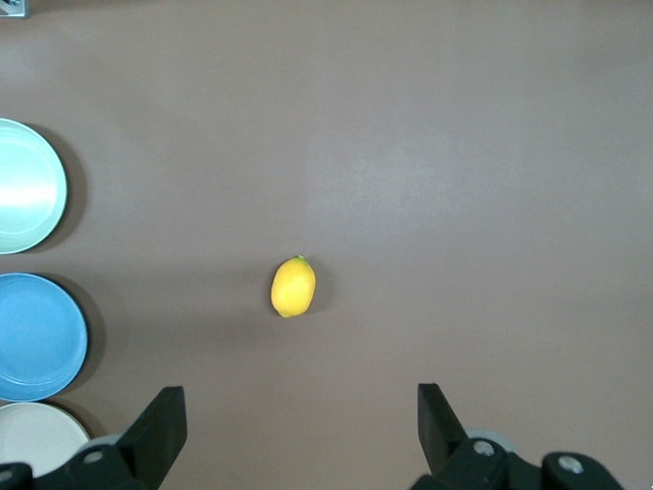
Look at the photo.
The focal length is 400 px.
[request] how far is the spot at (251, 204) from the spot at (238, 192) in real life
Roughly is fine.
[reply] approximately 3 centimetres
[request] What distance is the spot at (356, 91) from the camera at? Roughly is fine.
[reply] approximately 60 centimetres
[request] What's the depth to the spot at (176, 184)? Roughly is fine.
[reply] approximately 61 centimetres
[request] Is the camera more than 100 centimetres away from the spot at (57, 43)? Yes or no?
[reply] no
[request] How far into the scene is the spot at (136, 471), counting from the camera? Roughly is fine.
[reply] approximately 11 centimetres
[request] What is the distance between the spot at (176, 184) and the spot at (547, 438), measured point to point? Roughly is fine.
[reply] approximately 72 centimetres
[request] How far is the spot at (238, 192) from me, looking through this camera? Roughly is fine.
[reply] approximately 61 centimetres
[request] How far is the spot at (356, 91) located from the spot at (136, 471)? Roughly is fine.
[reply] approximately 58 centimetres
